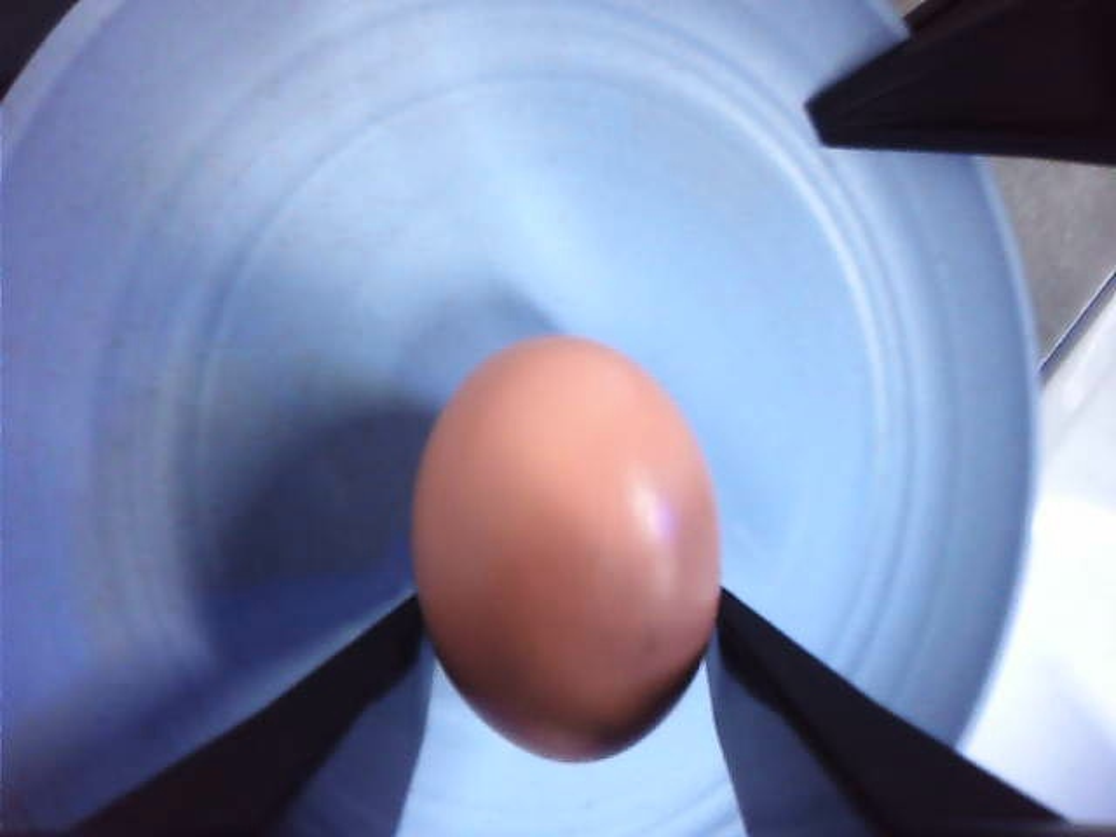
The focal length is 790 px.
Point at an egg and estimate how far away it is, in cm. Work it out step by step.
Pixel: (564, 523)
Endpoints: (557, 336), (572, 758)
Apparent size = sqrt((572 - 557)^2 + (758 - 336)^2) = 422 px
True size ≈ 5.8 cm
Distance = focal length * true size / apparent size = 790 * 5.8 / 422 = 10.9 cm
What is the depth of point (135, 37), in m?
0.108
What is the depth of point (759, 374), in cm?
16.6
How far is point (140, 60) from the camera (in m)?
0.110
